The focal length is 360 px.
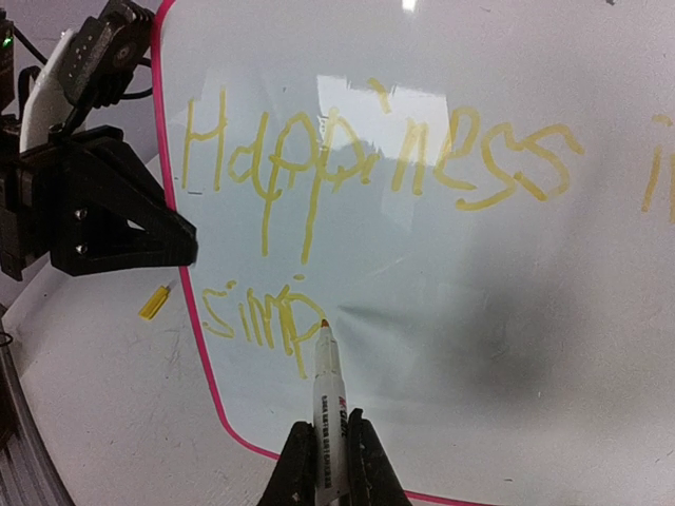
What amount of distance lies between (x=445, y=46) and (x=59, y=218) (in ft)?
0.622

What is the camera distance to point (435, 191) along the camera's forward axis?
0.399ft

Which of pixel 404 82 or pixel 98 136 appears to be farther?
pixel 98 136

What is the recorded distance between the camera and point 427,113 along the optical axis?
11.3 centimetres

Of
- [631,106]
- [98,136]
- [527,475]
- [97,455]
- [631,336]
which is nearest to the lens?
[631,106]

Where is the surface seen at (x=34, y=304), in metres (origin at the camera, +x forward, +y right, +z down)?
(0.428, -0.456, 0.078)

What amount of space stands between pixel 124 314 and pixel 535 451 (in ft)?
1.327

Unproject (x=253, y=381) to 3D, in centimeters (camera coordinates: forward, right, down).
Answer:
(19.4, -4.3, 7.2)

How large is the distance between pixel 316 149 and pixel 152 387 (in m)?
0.287

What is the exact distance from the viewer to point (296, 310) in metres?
0.164

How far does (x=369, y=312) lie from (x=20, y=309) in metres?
0.588

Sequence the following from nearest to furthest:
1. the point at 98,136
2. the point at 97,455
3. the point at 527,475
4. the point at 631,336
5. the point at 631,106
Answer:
the point at 631,106 → the point at 631,336 → the point at 527,475 → the point at 98,136 → the point at 97,455

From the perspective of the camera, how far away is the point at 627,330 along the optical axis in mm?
107

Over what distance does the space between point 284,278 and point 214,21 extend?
117 mm

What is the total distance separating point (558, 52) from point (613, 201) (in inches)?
2.09

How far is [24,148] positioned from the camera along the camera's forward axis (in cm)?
13.3

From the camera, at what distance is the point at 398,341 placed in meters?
0.149

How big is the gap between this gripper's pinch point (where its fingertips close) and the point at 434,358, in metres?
0.066

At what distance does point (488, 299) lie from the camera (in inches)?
5.03

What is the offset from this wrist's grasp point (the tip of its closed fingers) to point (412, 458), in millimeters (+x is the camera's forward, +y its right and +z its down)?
(73, 41, 56)

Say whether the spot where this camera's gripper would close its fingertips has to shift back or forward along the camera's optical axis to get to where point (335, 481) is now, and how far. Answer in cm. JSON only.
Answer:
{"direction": "back", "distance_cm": 2.9}

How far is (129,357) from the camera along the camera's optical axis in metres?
0.327

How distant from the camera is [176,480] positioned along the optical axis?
23.9 cm

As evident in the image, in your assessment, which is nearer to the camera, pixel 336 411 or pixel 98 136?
pixel 336 411

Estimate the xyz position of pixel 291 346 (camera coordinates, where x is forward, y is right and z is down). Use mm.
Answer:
(173, -19, 45)

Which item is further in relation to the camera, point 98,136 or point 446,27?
point 98,136

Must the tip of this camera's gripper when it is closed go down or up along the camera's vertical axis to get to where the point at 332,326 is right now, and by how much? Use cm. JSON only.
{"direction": "up", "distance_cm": 1.9}
